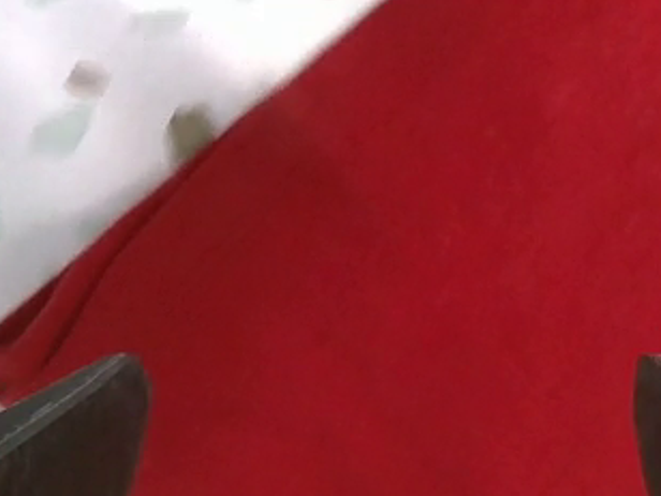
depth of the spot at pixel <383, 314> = 0.24 m
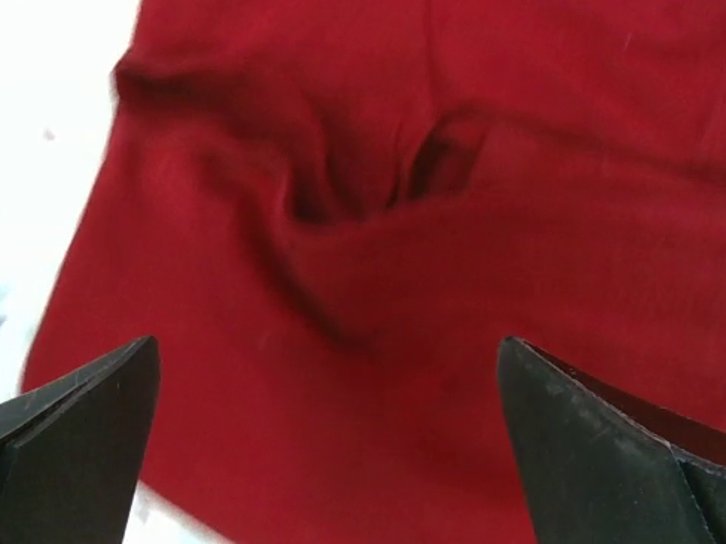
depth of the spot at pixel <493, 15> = 0.18 m
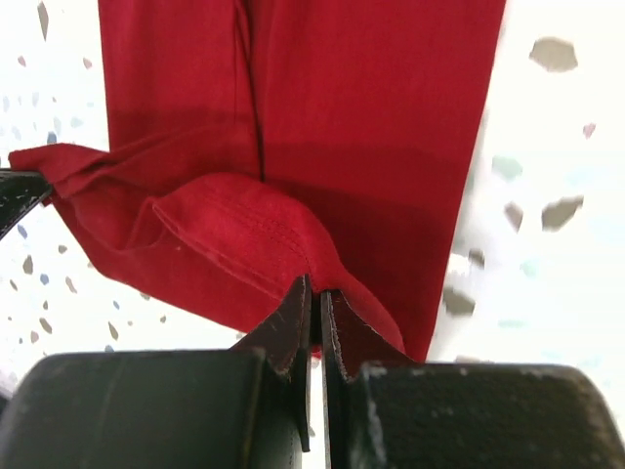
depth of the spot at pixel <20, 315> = 0.42 m
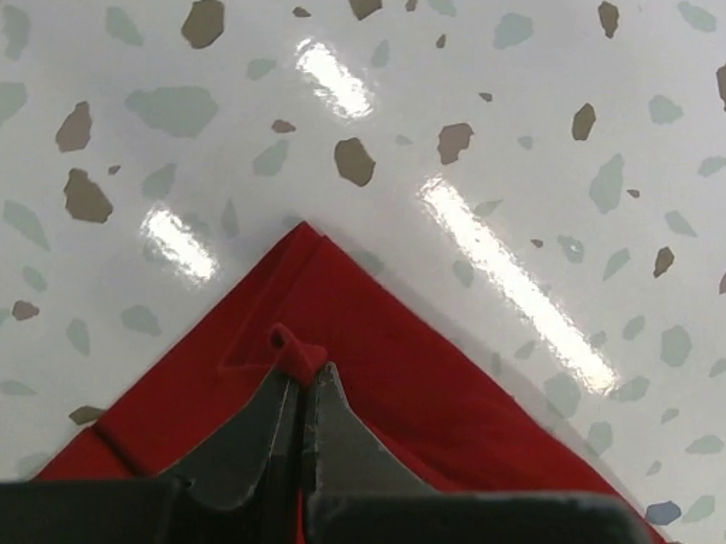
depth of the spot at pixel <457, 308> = 0.23 m
